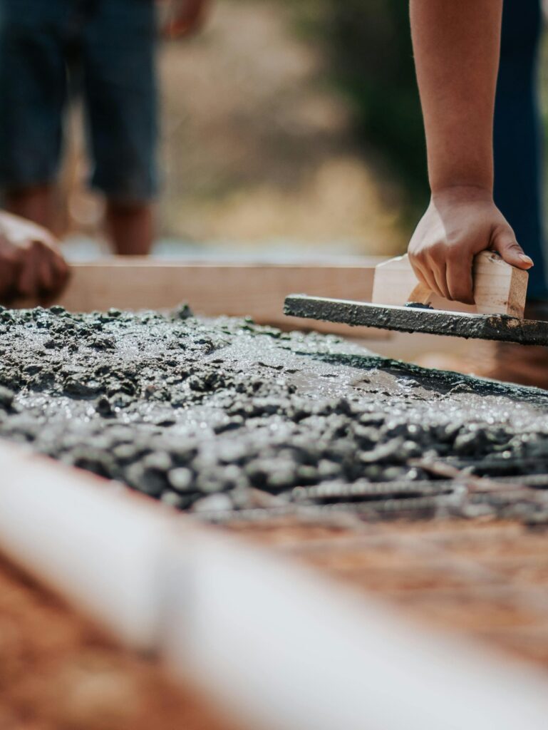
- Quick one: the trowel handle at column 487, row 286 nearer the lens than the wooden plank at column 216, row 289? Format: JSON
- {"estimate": true}
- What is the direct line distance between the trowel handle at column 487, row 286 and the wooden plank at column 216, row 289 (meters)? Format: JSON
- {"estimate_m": 0.47}
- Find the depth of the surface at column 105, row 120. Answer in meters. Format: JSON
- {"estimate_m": 1.97}
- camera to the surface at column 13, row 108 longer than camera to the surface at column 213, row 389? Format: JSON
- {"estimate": true}
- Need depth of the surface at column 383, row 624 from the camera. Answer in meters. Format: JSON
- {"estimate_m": 0.68}
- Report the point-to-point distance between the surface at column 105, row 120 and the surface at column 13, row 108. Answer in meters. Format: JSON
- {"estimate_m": 0.16}
